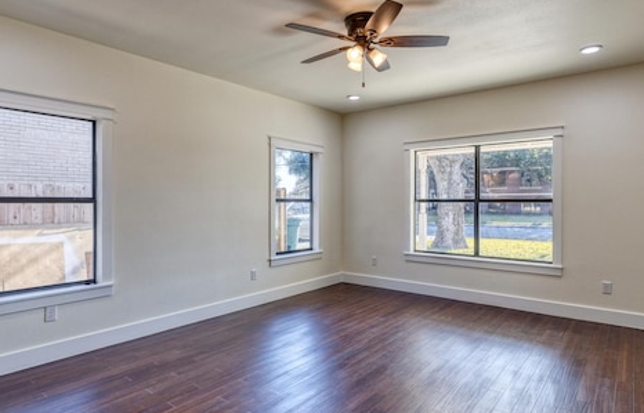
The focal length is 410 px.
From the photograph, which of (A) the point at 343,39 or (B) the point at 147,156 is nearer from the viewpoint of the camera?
(A) the point at 343,39

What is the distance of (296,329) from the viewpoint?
428 cm

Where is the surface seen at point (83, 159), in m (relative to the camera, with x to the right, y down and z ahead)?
(-2.17, -0.44, 3.75)

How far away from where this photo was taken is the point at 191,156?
4.47m

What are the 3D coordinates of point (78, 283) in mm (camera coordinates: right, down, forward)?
(-2193, 689, 3746)

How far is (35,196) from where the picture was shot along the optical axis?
344 cm

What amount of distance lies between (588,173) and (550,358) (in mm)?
2173

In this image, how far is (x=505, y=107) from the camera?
494 centimetres

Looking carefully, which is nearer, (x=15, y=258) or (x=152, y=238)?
(x=15, y=258)

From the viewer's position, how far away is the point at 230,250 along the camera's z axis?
4920 mm

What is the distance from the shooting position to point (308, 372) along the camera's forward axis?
324cm

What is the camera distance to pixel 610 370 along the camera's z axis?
3174mm

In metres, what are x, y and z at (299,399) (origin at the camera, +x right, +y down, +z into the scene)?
(-0.15, 1.30, 2.80)

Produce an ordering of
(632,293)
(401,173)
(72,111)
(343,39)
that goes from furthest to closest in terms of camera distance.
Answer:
(401,173) > (632,293) > (72,111) > (343,39)

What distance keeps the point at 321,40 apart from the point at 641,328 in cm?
428

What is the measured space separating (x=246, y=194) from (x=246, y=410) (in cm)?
290

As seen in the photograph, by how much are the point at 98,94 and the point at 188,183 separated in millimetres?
1214

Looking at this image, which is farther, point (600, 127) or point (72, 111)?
point (600, 127)

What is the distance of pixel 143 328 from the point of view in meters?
4.11

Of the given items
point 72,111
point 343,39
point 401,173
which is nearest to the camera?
point 343,39

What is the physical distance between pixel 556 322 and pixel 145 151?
15.4 ft

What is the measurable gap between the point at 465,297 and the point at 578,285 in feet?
4.33

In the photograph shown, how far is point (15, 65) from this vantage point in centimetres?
324
